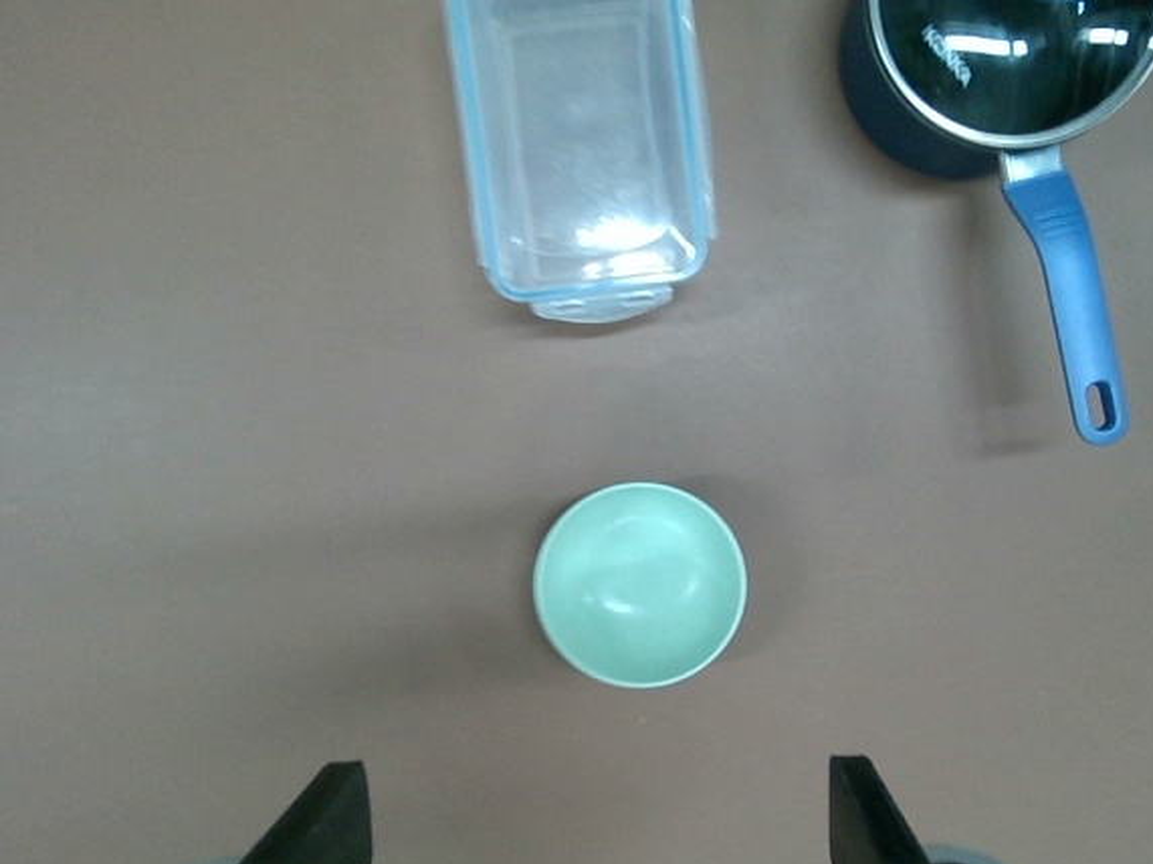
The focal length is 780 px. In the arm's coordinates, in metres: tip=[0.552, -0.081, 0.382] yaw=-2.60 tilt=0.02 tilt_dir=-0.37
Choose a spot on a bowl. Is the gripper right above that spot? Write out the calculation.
Bowl: at (639, 570)
Going straight down, the gripper lands at: (636, 518)
Error right in the image ≈ 0.002 m
Error up in the image ≈ -0.036 m
Image right, in the arm's axes = (cos(yaw), sin(yaw)) = (cos(-2.60), sin(-2.60)) = (-0.857, -0.516)
Image up, in the arm's axes = (-sin(yaw), cos(yaw)) = (0.516, -0.857)
Move = error right × image right + error up × image up = 0.002 × (-0.857, -0.516) + (-0.036) × (0.516, -0.857) = (-0.020, 0.030) m
New position = tip + move = (0.552, -0.081) + (-0.020, 0.030) = (0.532, -0.051) m
Length of the move = √((-0.020)² + 0.030²) = 0.036 m
Lined up (within 0.02 m)? 0.036 ≥ 0.02, so no
